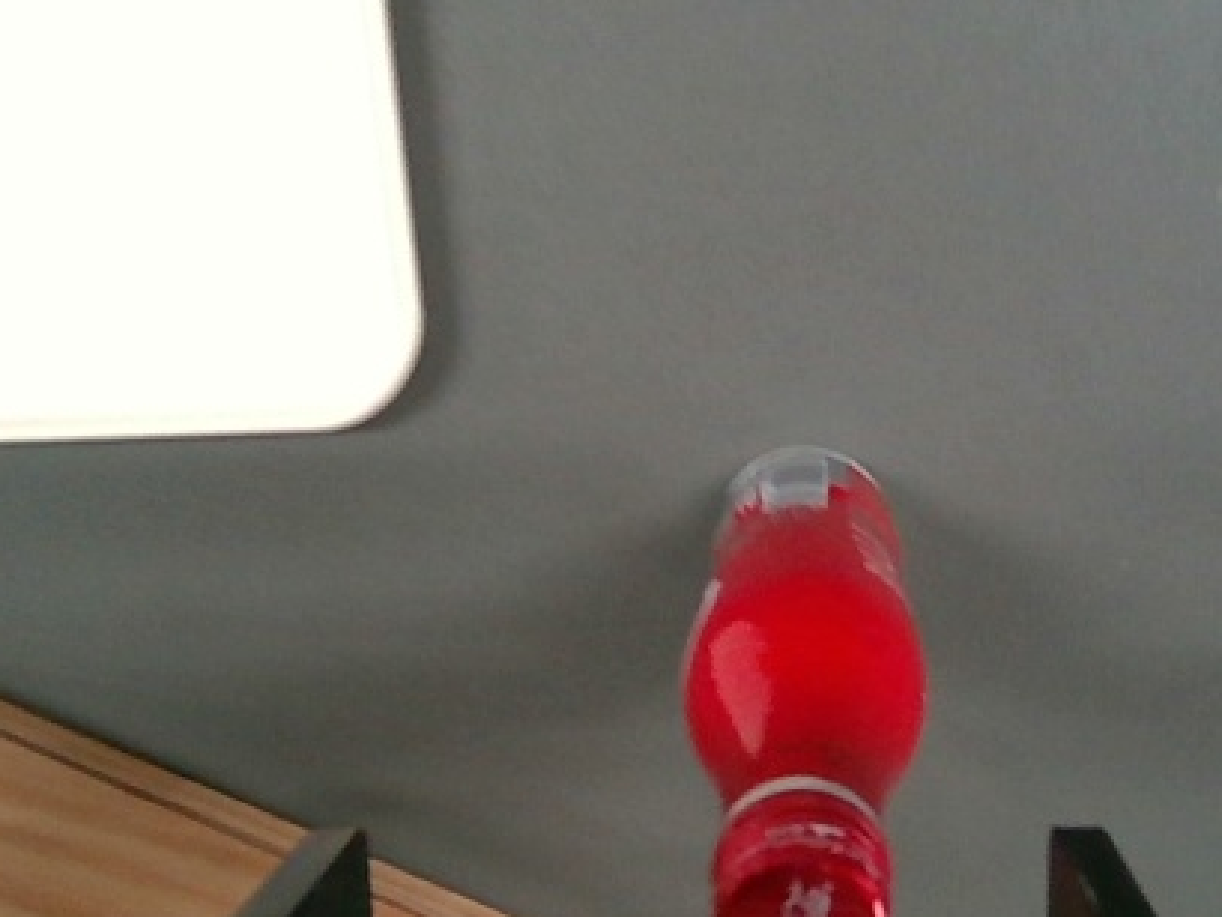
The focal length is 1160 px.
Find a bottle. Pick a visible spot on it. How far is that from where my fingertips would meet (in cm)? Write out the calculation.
Where the fingertips would meet: pixel (697, 851), depth ≈ 15.5 cm
Bottle: pixel (805, 649), depth ≈ 21.8 cm
Forward = object depth − fingertip depth = 21.8 − 15.5 = 6.3 cm
Right of the fingertips ≈ 1.6 cm
Down from the fingertips ≈ -1.7 cm
Total distance = √(forward² + right² + down²) = √(6.3² + 1.6² + (-1.7)²) = 6.7 cm
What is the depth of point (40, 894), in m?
0.291
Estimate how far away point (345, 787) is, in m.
0.360
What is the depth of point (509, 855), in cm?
36.5
